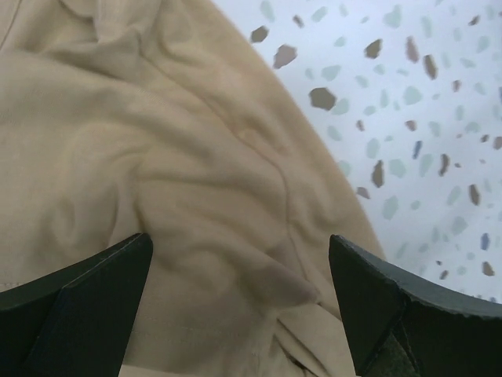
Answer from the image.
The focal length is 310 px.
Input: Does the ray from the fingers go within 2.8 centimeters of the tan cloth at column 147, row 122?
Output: No
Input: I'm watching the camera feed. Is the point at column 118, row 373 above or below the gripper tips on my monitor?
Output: Below
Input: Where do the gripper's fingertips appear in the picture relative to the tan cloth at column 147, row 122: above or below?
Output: Below
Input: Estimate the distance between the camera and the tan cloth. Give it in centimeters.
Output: 15.1
